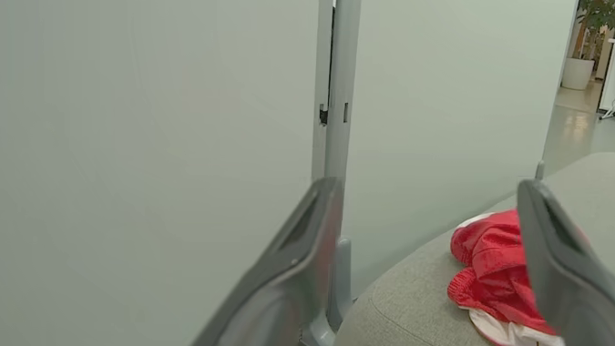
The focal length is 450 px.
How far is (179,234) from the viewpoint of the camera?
2.088 feet

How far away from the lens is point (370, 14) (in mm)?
736

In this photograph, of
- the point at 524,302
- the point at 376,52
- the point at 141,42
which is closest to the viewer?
the point at 524,302

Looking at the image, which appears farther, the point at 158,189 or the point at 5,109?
the point at 158,189

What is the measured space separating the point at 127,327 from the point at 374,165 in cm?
46.9

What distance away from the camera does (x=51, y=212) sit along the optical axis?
0.532 metres

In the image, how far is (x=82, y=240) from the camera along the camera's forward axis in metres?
0.561

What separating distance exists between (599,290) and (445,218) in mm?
1078

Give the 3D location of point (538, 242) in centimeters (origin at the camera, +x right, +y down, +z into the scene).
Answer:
(4.6, 1.4, 8.1)

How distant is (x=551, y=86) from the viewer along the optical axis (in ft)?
4.243

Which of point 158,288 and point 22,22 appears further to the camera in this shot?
point 158,288

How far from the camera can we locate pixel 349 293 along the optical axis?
0.883 metres

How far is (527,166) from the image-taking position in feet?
4.417

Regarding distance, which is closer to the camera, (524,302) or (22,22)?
(524,302)

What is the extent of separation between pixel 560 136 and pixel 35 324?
3125 millimetres

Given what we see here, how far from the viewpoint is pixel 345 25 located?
716mm

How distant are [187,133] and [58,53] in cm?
16.0

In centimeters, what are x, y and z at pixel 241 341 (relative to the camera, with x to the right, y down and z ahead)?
(-0.9, 2.5, 7.0)

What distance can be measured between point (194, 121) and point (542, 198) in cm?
55.3

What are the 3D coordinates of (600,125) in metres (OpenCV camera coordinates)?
(2.381, -0.398, 3.194)

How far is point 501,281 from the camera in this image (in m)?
0.420

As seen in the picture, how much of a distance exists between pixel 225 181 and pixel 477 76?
664mm

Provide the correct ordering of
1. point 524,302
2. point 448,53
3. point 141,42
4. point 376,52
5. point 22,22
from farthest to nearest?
point 448,53 > point 376,52 > point 141,42 > point 22,22 > point 524,302
